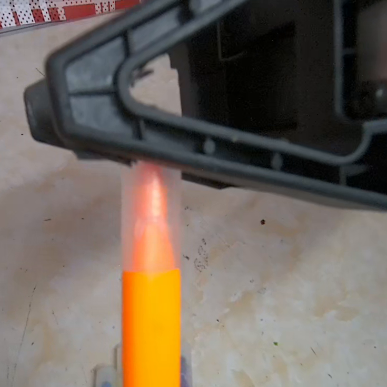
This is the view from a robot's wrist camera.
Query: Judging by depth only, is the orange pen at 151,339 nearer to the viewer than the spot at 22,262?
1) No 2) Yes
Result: 2
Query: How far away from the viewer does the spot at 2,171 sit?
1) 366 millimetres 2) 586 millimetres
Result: 1
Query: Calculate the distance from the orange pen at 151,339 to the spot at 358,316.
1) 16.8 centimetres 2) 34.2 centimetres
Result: 2
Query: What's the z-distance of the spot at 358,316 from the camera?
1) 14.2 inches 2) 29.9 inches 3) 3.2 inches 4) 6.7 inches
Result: 1
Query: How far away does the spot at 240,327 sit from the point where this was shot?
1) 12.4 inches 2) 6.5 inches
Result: 1
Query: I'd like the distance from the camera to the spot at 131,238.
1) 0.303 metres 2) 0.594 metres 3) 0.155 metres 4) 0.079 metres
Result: 4
